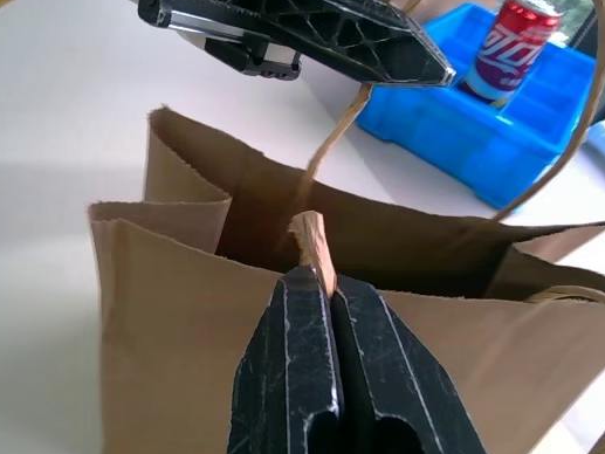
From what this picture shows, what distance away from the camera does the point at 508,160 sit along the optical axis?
1.452 feet

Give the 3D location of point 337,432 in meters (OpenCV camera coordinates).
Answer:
(0.005, 0.027, 0.060)

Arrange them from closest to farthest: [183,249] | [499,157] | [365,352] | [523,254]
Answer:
1. [365,352]
2. [183,249]
3. [523,254]
4. [499,157]

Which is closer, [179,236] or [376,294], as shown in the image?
[376,294]

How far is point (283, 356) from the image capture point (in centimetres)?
6.4

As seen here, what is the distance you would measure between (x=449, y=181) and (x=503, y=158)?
56 mm

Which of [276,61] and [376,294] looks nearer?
[376,294]

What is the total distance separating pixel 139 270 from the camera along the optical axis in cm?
11.7

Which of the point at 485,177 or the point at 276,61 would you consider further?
the point at 485,177

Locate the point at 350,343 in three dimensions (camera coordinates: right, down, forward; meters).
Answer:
(0.007, 0.018, 0.069)

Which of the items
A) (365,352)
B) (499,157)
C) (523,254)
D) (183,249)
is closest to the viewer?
(365,352)

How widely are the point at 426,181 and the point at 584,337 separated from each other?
33.1 centimetres

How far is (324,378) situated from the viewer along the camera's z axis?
0.062m

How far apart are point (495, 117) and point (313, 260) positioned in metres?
0.392

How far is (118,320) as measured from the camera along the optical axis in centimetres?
12.9

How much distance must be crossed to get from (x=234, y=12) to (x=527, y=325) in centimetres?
14.4

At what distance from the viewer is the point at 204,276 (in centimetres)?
11.7

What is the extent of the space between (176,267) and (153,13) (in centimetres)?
8.8

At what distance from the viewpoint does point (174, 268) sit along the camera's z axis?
11.5 cm

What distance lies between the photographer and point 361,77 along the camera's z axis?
0.567 feet

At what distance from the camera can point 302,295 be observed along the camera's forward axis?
0.078 metres

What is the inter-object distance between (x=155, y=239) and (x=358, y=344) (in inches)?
2.42

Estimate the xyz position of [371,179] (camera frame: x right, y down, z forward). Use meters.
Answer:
(0.065, -0.045, 0.440)
